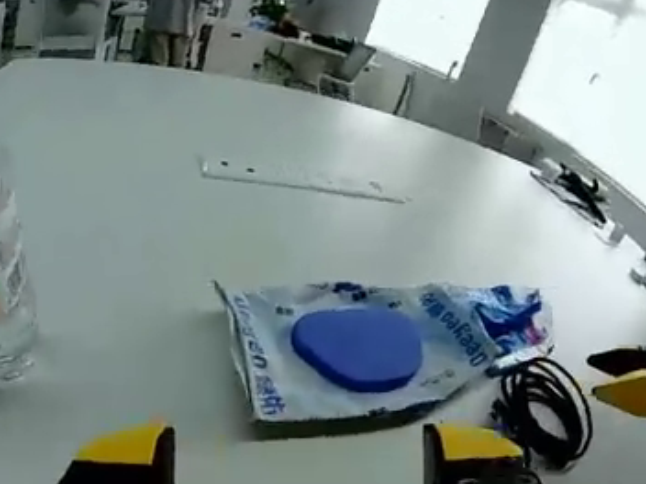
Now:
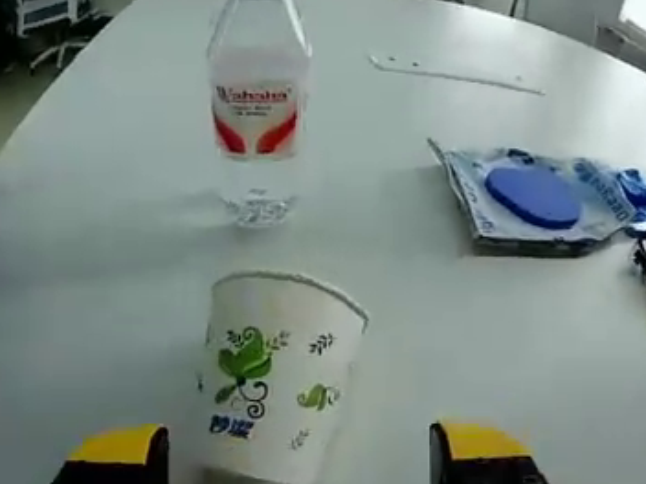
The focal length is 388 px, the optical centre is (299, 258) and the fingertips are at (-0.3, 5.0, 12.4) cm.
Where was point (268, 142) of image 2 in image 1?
out of view
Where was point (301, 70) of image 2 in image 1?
out of view
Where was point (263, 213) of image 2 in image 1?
out of view
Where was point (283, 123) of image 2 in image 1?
out of view
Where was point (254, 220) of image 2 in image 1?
out of view
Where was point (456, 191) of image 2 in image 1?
[235, 356]
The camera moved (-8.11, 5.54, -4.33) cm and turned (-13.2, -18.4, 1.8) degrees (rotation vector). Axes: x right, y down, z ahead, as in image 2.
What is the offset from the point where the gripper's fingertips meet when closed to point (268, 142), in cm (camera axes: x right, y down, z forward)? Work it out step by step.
Same point in image 1: out of view, so can't triangulate
Estimated depth: about 20.3 cm
Right of the camera: about -1.7 cm
Down from the camera: about -6.3 cm
Offset = (right, down, depth) - fingertips = (-1.7, -6.3, 20.3) - (-0.3, 5.0, 12.4) = (-1.4, -11.3, 7.9) cm
Would closing now pinch that exact spot? no
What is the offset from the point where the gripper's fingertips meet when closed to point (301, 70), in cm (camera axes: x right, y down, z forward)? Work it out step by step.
Same point in image 1: out of view, so can't triangulate
Estimated depth: about 18.2 cm
Right of the camera: about 0.1 cm
Down from the camera: about -9.6 cm
Offset = (right, down, depth) - fingertips = (0.1, -9.6, 18.2) - (-0.3, 5.0, 12.4) = (0.4, -14.6, 5.8) cm
Would closing now pinch that exact spot? no
